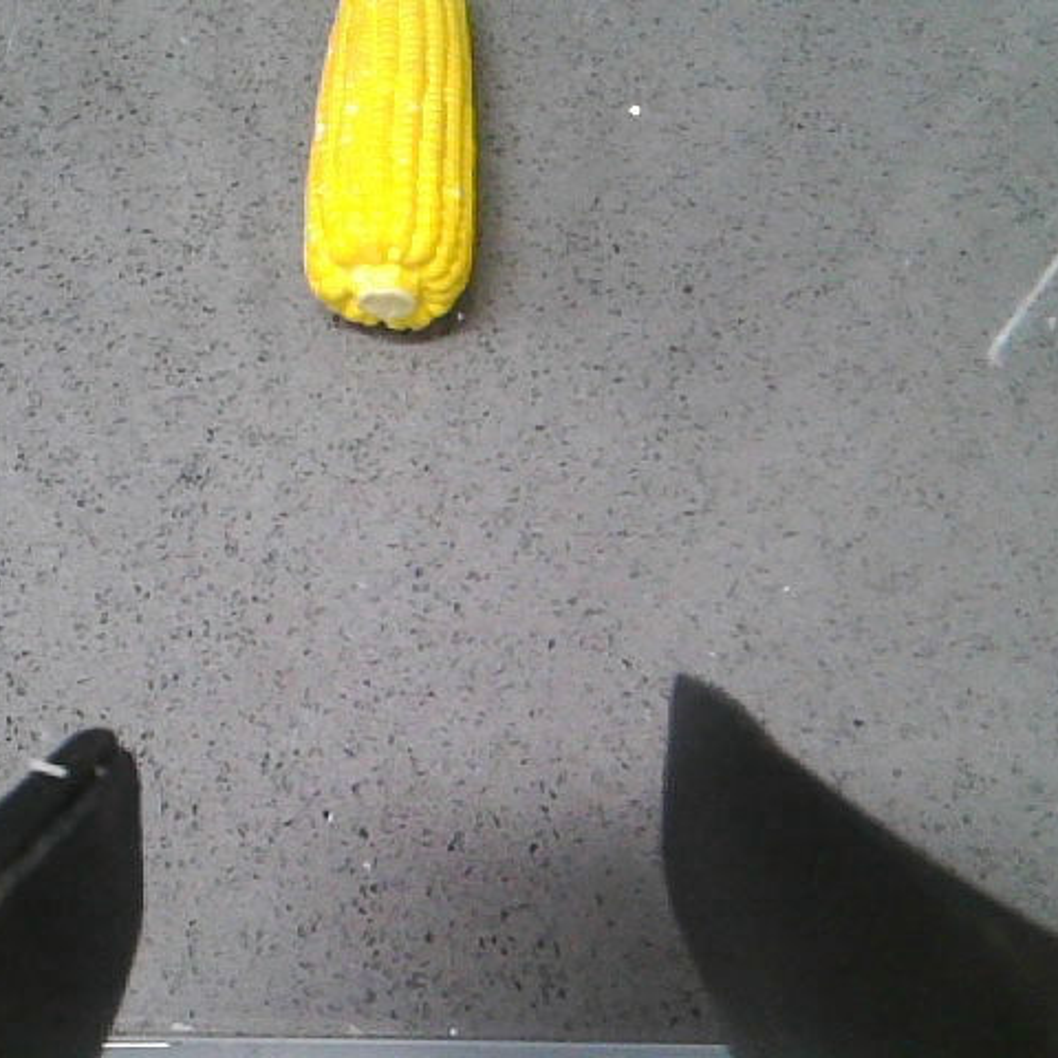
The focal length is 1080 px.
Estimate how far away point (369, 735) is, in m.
0.28
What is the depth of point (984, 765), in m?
0.28
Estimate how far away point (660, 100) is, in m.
0.39
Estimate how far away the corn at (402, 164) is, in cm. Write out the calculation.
Physical span ≈ 4.9 cm
Edge pixels: (311, 164), (474, 164)
Span in pixels = 474 - 311 = 163 px
Depth = focal length · physical span / span in pixels = 1080 · 4.9 / 163 = 32.5 cm
